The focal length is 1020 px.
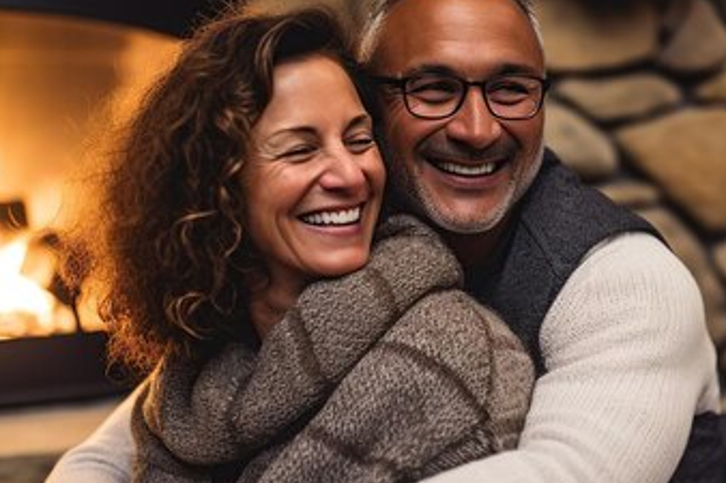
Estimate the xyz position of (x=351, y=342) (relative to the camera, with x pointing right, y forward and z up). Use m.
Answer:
(-0.01, 1.11, -0.11)

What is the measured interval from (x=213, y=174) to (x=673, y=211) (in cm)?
103

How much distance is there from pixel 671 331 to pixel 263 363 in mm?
458

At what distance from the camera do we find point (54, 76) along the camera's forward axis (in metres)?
2.09

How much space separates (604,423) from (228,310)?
50cm

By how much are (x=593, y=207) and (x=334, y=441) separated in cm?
46

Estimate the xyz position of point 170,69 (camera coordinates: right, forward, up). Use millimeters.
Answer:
(-248, 1352, 222)

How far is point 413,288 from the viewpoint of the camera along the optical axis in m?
1.15

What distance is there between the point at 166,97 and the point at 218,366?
34 centimetres

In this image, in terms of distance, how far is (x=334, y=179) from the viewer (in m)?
1.20

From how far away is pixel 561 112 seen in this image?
1917 millimetres

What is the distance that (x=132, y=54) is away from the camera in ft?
7.07

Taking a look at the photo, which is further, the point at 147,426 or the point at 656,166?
the point at 656,166

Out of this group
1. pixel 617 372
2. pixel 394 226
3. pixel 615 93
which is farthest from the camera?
pixel 615 93

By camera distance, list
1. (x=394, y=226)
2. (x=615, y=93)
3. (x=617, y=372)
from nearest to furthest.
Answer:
(x=617, y=372)
(x=394, y=226)
(x=615, y=93)

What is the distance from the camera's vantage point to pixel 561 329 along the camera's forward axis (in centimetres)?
116

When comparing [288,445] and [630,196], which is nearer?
[288,445]

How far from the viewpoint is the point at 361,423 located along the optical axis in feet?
3.47

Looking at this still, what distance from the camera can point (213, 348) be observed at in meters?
1.30

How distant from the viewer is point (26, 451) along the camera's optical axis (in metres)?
1.74

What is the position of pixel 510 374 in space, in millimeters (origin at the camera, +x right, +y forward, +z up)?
(162, 1106, -146)

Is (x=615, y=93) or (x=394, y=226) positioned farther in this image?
(x=615, y=93)

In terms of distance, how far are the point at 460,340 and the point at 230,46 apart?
0.47 metres
